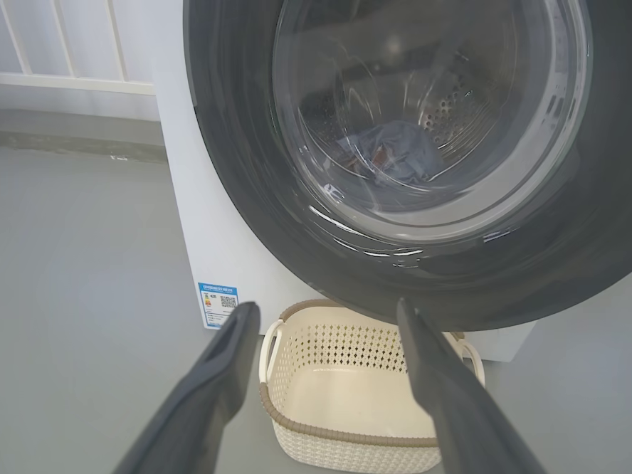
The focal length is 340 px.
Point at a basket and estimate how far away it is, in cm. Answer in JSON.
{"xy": [371, 406], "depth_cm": 54.6}
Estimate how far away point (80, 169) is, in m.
1.045
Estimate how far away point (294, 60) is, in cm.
37.8
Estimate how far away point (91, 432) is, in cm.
47.4
